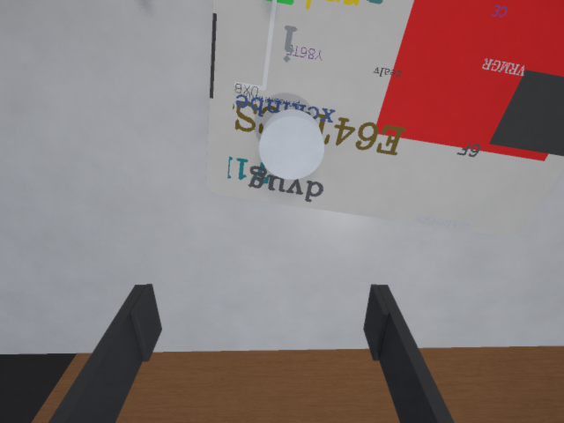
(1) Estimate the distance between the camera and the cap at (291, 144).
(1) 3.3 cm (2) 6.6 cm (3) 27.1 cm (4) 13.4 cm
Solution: (3) 27.1 cm
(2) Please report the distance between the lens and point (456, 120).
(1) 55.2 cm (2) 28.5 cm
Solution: (2) 28.5 cm
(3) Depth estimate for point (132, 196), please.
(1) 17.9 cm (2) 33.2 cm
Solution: (2) 33.2 cm
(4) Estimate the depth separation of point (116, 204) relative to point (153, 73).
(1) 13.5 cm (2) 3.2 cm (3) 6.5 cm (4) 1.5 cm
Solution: (3) 6.5 cm
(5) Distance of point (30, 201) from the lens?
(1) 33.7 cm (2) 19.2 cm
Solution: (1) 33.7 cm
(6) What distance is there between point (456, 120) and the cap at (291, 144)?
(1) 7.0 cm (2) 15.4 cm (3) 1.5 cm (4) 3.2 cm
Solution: (2) 15.4 cm
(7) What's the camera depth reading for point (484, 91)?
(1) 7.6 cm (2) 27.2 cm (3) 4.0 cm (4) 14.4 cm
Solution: (2) 27.2 cm
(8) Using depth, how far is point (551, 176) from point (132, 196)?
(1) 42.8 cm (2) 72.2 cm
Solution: (1) 42.8 cm
